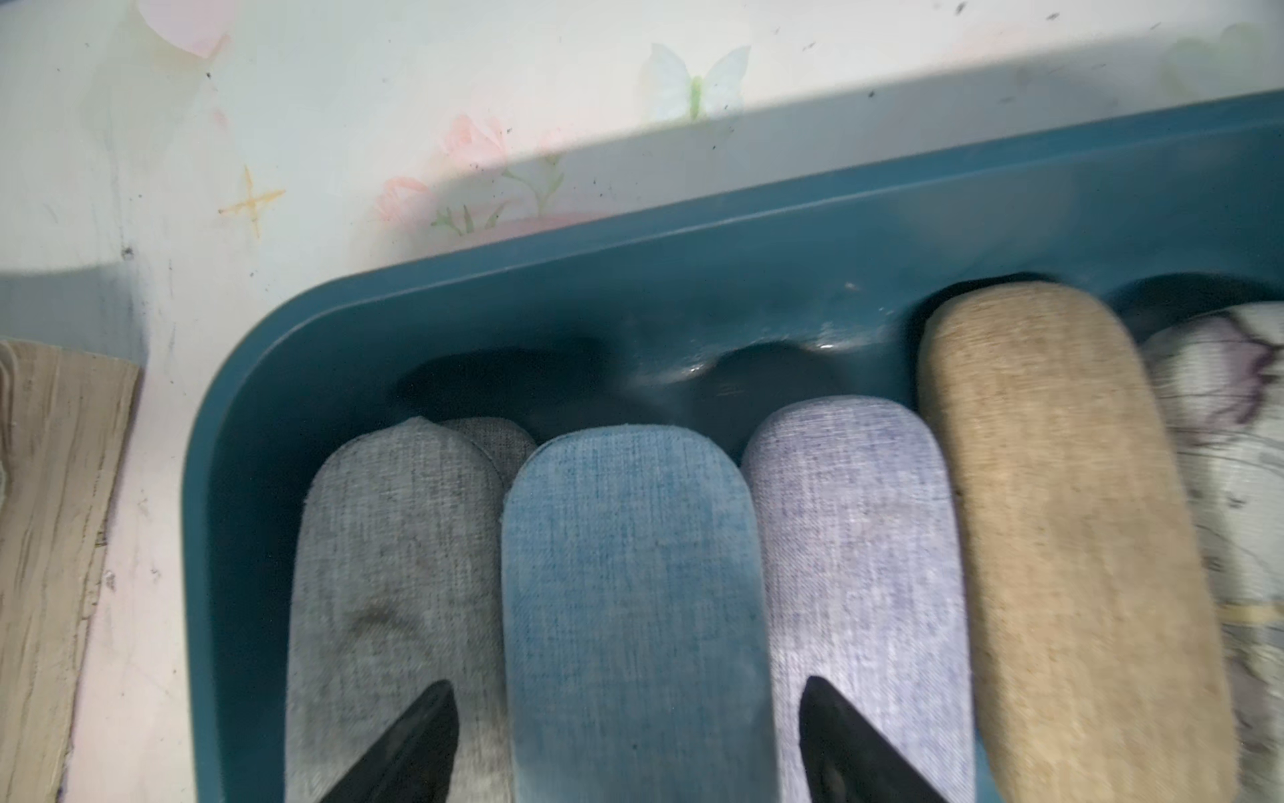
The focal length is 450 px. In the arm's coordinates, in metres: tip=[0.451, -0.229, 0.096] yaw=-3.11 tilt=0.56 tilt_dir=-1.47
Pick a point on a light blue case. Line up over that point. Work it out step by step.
Light blue case: at (626, 556)
Where the gripper would land: (629, 681)
Offset right in the picture ≈ 0.000 m
Offset up in the picture ≈ 0.025 m
Picture right, in the arm's axes = (cos(yaw), sin(yaw)) = (cos(-3.11), sin(-3.11)) = (-1.000, -0.032)
Picture up, in the arm's axes = (-sin(yaw), cos(yaw)) = (0.032, -1.000)
Move = offset right · picture right + offset up · picture up = 0.000 · (-1.000, -0.032) + 0.025 · (0.032, -1.000) = (0.001, -0.025) m
Goal = tip + move = (0.451, -0.229) + (0.001, -0.025) = (0.452, -0.254) m
Length of the move = √(0.001² + (-0.025)²) = 0.025 m
Already lined up (within 0.02 m)? 0.025 ≥ 0.02, so no
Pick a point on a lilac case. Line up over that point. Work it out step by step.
Lilac case: at (854, 543)
Where the gripper would land: (629, 681)
Offset right in the picture ≈ 0.062 m
Offset up in the picture ≈ 0.022 m
Picture right, in the arm's axes = (cos(yaw), sin(yaw)) = (cos(-3.11), sin(-3.11)) = (-1.000, -0.032)
Picture up, in the arm's axes = (-sin(yaw), cos(yaw)) = (0.032, -1.000)
Move = offset right · picture right + offset up · picture up = 0.062 · (-1.000, -0.032) + 0.022 · (0.032, -1.000) = (-0.061, -0.024) m
Goal = tip + move = (0.451, -0.229) + (-0.061, -0.024) = (0.390, -0.253) m
Length of the move = √((-0.061)² + (-0.024)²) = 0.066 m
Already lined up (within 0.02 m)? 0.066 ≥ 0.02, so no
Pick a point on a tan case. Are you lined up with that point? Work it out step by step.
Tan case: at (1055, 520)
Where the gripper would land: (629, 681)
Offset right in the picture ≈ 0.119 m
Offset up in the picture ≈ 0.028 m
Picture right, in the arm's axes = (cos(yaw), sin(yaw)) = (cos(-3.11), sin(-3.11)) = (-1.000, -0.032)
Picture up, in the arm's axes = (-sin(yaw), cos(yaw)) = (0.032, -1.000)
Move = offset right · picture right + offset up · picture up = 0.119 · (-1.000, -0.032) + 0.028 · (0.032, -1.000) = (-0.118, -0.032) m
Goal = tip + move = (0.451, -0.229) + (-0.118, -0.032) = (0.333, -0.261) m
Length of the move = √((-0.118)² + (-0.032)²) = 0.122 m
Lined up (within 0.02 m)? 0.122 ≥ 0.02, so no
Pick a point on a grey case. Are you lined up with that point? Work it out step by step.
Grey case: at (396, 556)
Where the gripper would land: (629, 681)
Offset right in the picture ≈ -0.057 m
Offset up in the picture ≈ 0.023 m
Picture right, in the arm's axes = (cos(yaw), sin(yaw)) = (cos(-3.11), sin(-3.11)) = (-1.000, -0.032)
Picture up, in the arm's axes = (-sin(yaw), cos(yaw)) = (0.032, -1.000)
Move = offset right · picture right + offset up · picture up = -0.057 · (-1.000, -0.032) + 0.023 · (0.032, -1.000) = (0.058, -0.021) m
Goal = tip + move = (0.451, -0.229) + (0.058, -0.021) = (0.509, -0.250) m
Length of the move = √(0.058² + (-0.021)²) = 0.062 m
Lined up (within 0.02 m)? 0.062 ≥ 0.02, so no
